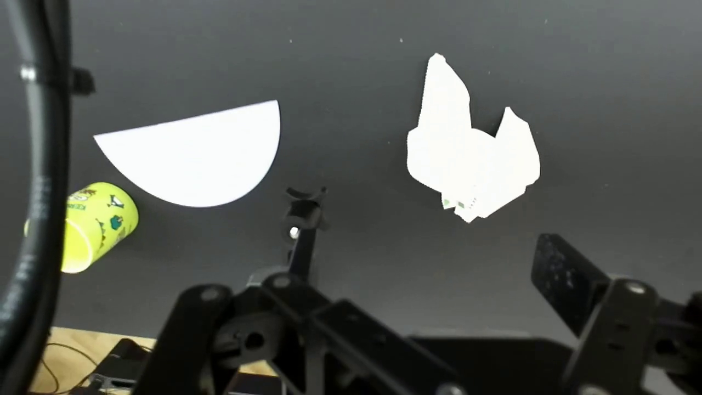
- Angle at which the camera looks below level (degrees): 64
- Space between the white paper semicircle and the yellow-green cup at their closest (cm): 2
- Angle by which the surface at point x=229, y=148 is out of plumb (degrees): 90
